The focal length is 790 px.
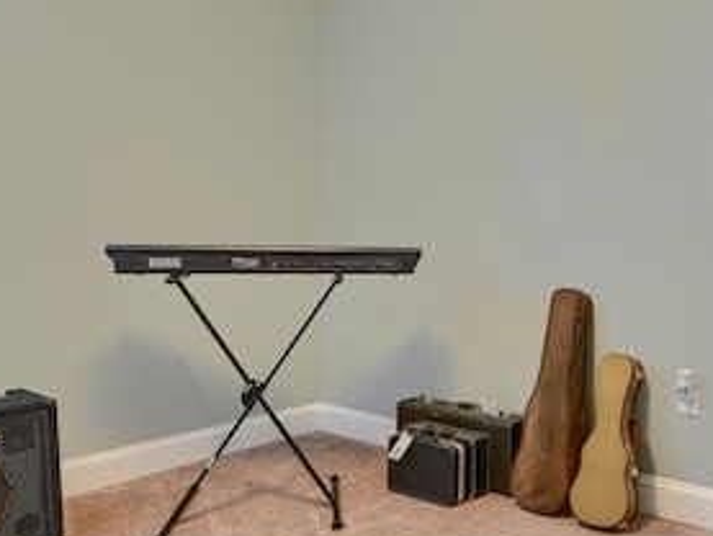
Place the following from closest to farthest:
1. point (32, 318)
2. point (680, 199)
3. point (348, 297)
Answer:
point (680, 199) < point (32, 318) < point (348, 297)

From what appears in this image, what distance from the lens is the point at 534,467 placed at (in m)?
2.84

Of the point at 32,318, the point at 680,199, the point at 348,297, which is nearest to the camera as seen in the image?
the point at 680,199

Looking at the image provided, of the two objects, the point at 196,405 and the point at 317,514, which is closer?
the point at 317,514

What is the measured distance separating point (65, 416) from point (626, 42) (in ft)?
8.32

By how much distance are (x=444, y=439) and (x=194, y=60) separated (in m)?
1.93

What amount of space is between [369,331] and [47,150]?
152cm

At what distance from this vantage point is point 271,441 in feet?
12.9

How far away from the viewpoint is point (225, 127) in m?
3.72

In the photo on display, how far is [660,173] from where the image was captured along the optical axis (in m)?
2.64

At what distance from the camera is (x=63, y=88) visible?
328 centimetres

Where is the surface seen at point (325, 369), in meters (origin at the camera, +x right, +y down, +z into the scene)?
(-0.12, 0.50, 4.11)

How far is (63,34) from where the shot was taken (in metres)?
3.28

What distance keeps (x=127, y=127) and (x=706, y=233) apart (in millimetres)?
2310

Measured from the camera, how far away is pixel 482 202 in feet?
10.8

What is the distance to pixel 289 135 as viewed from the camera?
13.0ft

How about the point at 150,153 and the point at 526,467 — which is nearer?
the point at 526,467

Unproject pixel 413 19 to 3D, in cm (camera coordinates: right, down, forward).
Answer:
(26, -112, 354)

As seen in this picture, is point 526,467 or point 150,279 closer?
point 526,467

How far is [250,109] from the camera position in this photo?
12.5 feet

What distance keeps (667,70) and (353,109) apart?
66.1 inches

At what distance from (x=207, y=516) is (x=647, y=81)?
2.19m

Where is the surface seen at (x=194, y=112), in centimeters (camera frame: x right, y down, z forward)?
(-66, -68, 362)
